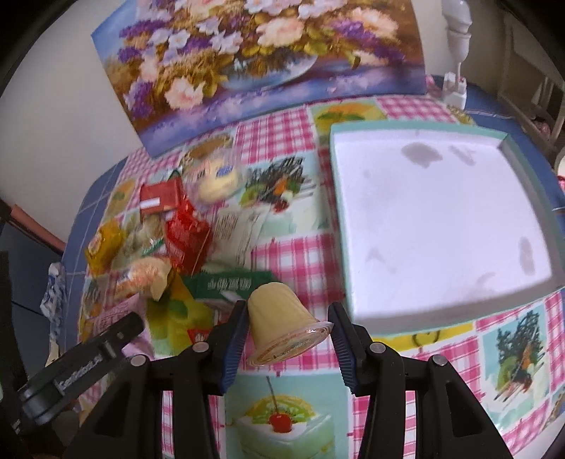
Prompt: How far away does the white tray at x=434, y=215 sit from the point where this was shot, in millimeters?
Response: About 177 mm

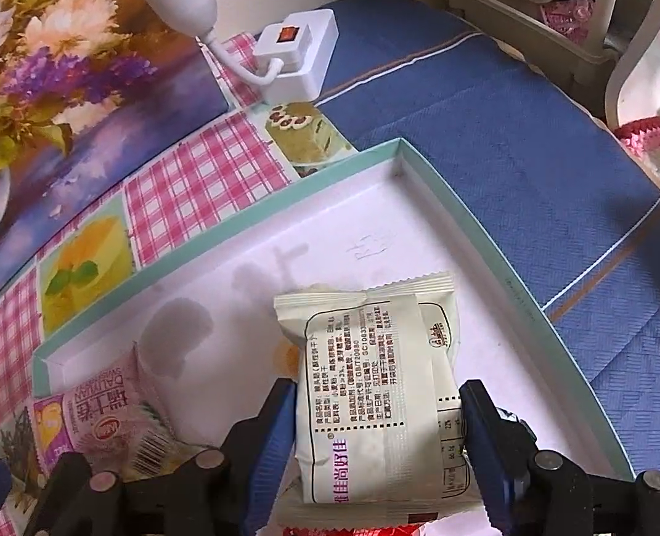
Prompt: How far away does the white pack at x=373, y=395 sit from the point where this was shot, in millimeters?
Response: About 104 mm

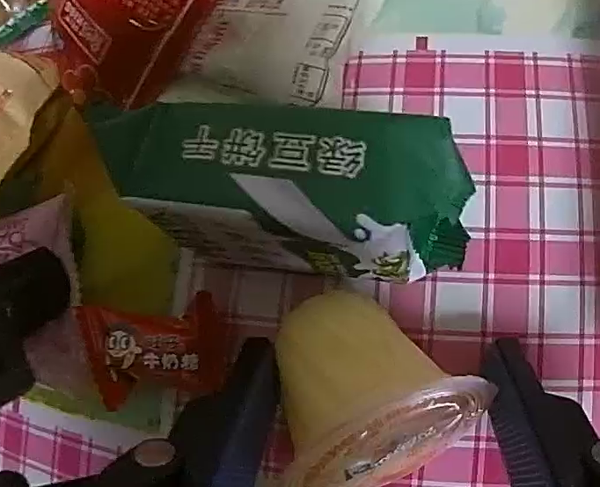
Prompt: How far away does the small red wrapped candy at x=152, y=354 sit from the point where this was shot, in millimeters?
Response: About 132 mm

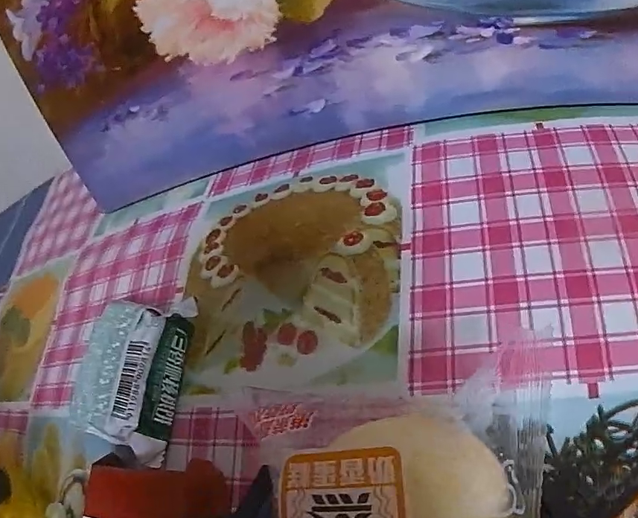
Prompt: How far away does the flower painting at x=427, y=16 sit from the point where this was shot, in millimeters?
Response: About 182 mm

